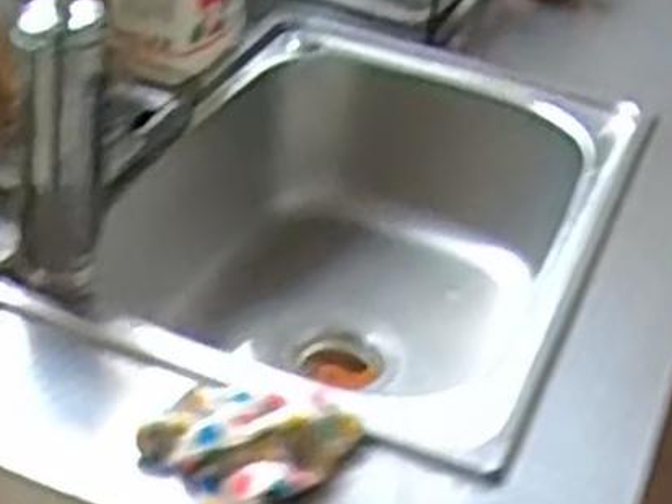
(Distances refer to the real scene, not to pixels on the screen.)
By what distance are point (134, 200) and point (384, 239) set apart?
0.35 meters

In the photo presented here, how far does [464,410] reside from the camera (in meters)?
0.79

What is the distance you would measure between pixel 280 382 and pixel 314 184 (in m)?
0.48

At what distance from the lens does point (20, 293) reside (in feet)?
2.78

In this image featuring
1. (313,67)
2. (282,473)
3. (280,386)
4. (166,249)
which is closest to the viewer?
(282,473)

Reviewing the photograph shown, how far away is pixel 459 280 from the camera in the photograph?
3.865ft

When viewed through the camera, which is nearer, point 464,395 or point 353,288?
point 464,395

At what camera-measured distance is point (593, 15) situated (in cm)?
130.0

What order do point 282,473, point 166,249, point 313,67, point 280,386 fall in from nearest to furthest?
point 282,473, point 280,386, point 166,249, point 313,67

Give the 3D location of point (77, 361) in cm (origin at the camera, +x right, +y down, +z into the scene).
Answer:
(-17.0, 7.2, 82.2)

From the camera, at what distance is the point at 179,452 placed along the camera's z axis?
72.0 cm

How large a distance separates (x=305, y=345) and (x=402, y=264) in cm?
13.7

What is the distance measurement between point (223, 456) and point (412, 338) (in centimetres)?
45.0

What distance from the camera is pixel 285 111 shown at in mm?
1177

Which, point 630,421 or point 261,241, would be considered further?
point 261,241

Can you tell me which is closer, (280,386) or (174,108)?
(280,386)

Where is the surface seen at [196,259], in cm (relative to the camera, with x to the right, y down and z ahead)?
(-12.2, 0.6, 108.9)

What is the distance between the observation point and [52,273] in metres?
0.85

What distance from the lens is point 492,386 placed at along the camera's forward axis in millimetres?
811

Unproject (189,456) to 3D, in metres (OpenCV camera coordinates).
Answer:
(-0.084, 0.117, 0.719)

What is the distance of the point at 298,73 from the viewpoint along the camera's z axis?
1.16 m

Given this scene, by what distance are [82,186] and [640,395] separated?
0.41 meters

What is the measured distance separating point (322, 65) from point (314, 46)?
0.02 m
